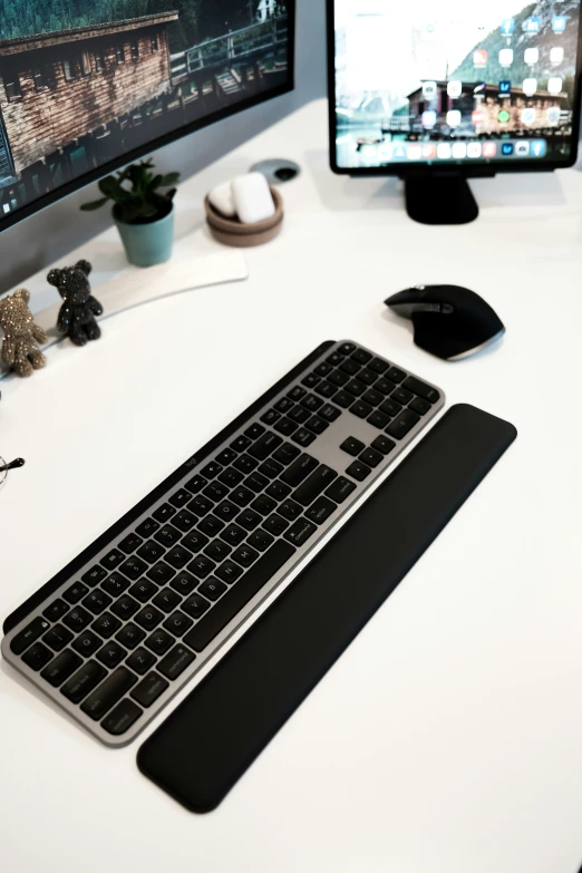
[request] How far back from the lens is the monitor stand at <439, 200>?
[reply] Around 1.4 m
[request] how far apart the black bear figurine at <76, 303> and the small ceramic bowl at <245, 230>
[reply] Around 0.2 m
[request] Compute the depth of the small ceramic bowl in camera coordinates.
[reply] Around 1.4 m
